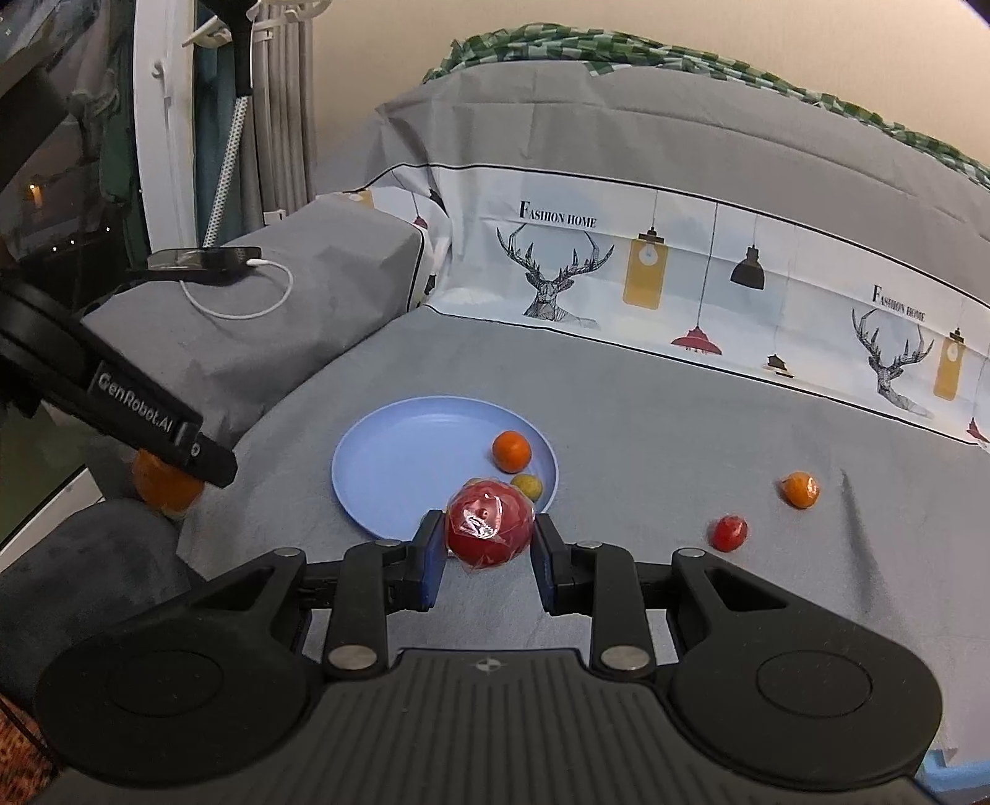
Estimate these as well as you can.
Consider two claims. First: the small orange fruit at (510, 448) is farther from the lens than the plastic-wrapped red fruit at (489, 518). Second: the plastic-wrapped red fruit at (489, 518) is farther from the lens than the small orange fruit at (510, 448). Which one is wrong, the second claim or the first claim?
Answer:
The second claim.
A rangefinder aimed at the plastic-wrapped red fruit at (489, 518) accidentally measured the small orange fruit at (510, 448) instead. Is the resulting reading for the plastic-wrapped red fruit at (489, 518) too low or too high?
Answer:
Too high.
